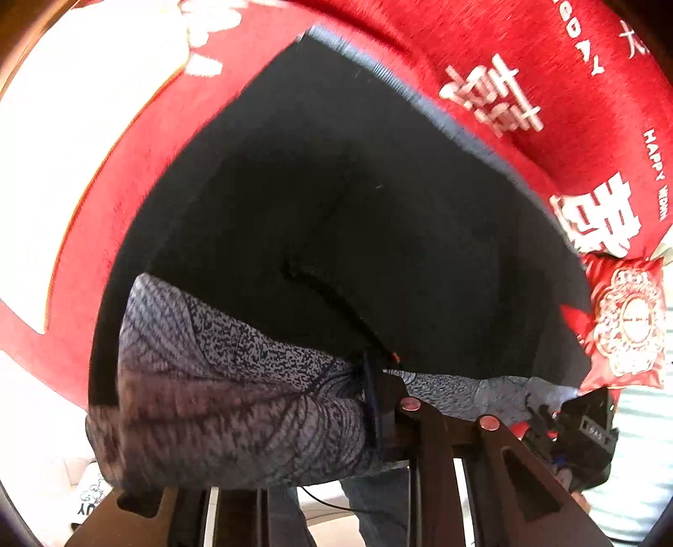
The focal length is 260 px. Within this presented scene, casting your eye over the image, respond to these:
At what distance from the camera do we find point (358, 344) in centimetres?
12.9

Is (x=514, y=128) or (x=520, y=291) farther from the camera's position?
(x=514, y=128)

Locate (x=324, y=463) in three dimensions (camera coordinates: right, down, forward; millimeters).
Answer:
(-5, 60, 72)

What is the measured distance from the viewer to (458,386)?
0.523 ft

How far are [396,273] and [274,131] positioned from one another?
109 millimetres

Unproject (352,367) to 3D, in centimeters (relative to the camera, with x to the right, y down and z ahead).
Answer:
(0.6, 4.1, 12.3)

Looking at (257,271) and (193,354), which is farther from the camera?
(257,271)

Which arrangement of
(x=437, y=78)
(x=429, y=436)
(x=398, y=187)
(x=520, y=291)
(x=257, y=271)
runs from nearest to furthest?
(x=429, y=436) < (x=257, y=271) < (x=398, y=187) < (x=520, y=291) < (x=437, y=78)

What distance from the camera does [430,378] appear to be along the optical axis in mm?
151

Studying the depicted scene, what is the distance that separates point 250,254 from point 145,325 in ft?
0.184

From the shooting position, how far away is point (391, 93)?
0.174 m

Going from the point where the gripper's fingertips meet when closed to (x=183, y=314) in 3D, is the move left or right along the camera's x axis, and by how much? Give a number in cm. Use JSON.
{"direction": "left", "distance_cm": 6.2}

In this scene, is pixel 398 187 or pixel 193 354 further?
pixel 398 187

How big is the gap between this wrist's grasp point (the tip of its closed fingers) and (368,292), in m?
0.035

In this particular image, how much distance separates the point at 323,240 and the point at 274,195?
3.4 cm

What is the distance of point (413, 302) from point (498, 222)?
0.495 feet

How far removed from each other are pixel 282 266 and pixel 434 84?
36.8cm

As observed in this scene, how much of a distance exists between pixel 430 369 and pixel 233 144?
6.90 inches

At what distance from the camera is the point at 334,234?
5.24 inches

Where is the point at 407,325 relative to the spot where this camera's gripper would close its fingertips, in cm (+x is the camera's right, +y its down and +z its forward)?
(3.9, -1.1, 1.5)

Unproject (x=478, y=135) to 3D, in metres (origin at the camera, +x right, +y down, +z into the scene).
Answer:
(0.201, -0.216, 0.290)

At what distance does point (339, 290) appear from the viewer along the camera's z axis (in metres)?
0.128

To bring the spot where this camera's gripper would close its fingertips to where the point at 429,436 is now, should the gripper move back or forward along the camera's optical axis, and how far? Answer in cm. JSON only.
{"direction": "back", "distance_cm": 6.4}

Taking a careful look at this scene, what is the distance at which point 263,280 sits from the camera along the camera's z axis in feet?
0.370

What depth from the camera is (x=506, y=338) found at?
0.188m

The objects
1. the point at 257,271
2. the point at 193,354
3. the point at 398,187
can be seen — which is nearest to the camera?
the point at 193,354

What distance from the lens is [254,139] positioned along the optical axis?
0.121 meters
